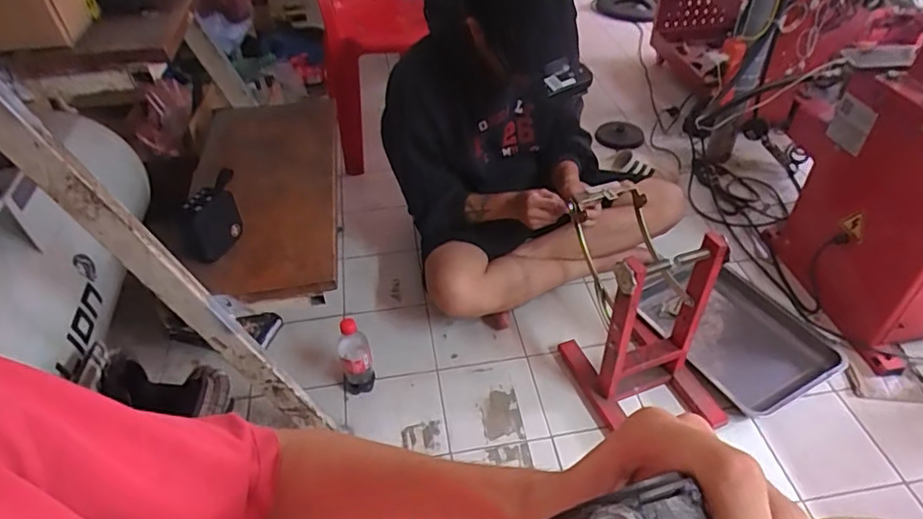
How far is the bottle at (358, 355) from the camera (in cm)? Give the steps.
Edges: (348, 316), (361, 393)
Physical span ≈ 15.9 cm
Span in the image = √((361 - 348)² + (393 - 316)²) = 78 px
Focal length ≈ 580 px
Distance from the camera = focal length · physical span / span in the image = 580 · 15.9 / 78 = 118.2 cm
